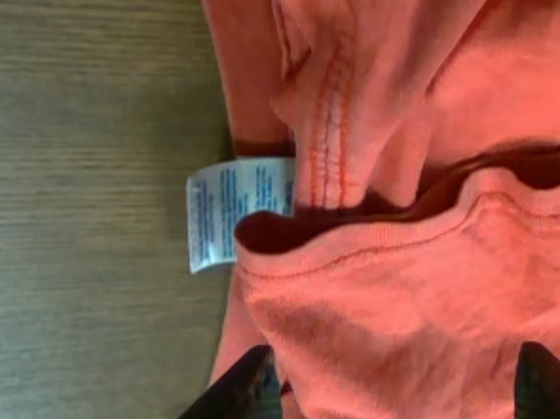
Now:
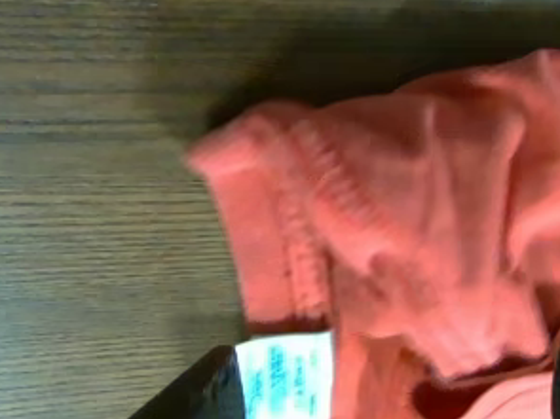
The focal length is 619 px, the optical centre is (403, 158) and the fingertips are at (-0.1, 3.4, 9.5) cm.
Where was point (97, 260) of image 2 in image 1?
[76, 52]
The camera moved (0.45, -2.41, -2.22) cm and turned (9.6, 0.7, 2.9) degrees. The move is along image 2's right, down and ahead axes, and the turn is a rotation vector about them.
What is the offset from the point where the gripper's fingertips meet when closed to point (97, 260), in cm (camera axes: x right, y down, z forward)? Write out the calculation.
Same point in image 1: (76, 52)
Lens distortion: small
Without the rotation = (76, 52) rotated by (-9.6, -0.7, -2.9) degrees = (68, 173)
Shift in y = 173 - 260 = -87 px
Pixels from centre = 173 - 158 = 15 px
Depth = (focal length * move down - pixels from centre * move ahead) / shift = (619 * (-2.41) - 15 * (-2.22)) / (-87) = (-1491.79 - (-33.3)) / (-87) = -1458.49 / (-87) = 16.8 cm
Right of the camera = (x - centre x) * depth / focal length = (97 - 403) * 16.8 / 619 = -8.3 cm
Down from the camera = (y - centre y) * depth / focal length = (260 - 158) * 16.8 / 619 = 2.8 cm
Offset = (right, down, depth) - fingertips = (-8.3, 2.8, 16.8) - (-0.1, 3.4, 9.5) = (-8.2, -0.6, 7.3) cm
Between the fingers? no
